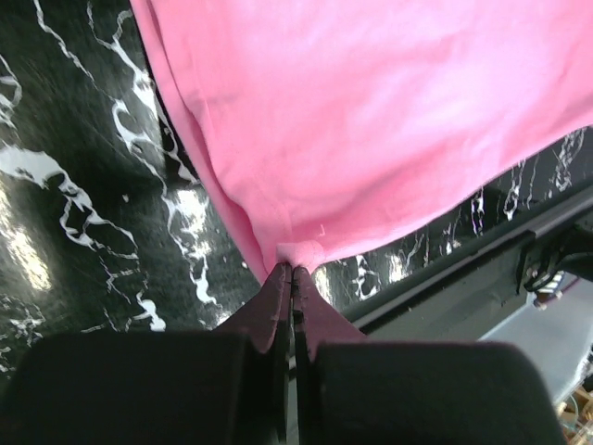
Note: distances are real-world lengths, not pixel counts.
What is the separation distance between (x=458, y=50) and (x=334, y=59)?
114 millimetres

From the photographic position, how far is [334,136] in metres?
0.231

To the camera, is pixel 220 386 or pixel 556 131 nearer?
pixel 220 386

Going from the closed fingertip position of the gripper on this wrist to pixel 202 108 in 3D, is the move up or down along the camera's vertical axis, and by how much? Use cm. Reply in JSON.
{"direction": "up", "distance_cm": 7.9}

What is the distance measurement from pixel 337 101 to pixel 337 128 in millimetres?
16

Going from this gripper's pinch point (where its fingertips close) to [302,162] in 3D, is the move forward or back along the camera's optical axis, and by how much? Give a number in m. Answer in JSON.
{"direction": "forward", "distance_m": 0.073}

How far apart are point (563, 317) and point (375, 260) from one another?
20.95 inches

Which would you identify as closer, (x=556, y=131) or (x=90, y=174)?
(x=90, y=174)

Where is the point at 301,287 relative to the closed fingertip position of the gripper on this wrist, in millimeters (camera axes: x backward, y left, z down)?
(37, -3, 0)

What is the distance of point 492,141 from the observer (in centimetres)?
31.2

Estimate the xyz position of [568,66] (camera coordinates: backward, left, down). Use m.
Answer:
(-0.346, -0.262, -0.154)

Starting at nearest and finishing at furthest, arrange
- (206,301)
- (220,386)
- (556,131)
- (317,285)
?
1. (220,386)
2. (206,301)
3. (317,285)
4. (556,131)

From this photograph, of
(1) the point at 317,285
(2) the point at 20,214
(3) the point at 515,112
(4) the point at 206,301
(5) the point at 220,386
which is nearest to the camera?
(5) the point at 220,386

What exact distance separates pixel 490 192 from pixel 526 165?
0.064 meters

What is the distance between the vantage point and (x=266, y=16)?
188mm

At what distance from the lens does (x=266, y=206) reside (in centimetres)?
20.2

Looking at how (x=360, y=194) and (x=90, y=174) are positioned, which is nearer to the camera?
(x=90, y=174)

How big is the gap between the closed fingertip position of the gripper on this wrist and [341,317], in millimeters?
61

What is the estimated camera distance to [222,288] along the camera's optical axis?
23.7cm

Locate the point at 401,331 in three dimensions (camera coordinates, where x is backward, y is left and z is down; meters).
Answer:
(-0.364, -0.105, 0.107)

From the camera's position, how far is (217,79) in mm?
186

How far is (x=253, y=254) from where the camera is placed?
19.5cm

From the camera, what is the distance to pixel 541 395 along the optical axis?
30 millimetres

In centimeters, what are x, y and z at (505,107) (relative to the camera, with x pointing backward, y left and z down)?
(-31.4, -18.2, -10.4)

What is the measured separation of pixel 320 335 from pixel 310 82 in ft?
0.575

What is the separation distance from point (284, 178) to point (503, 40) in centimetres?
22.7

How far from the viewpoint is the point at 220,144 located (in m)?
0.192
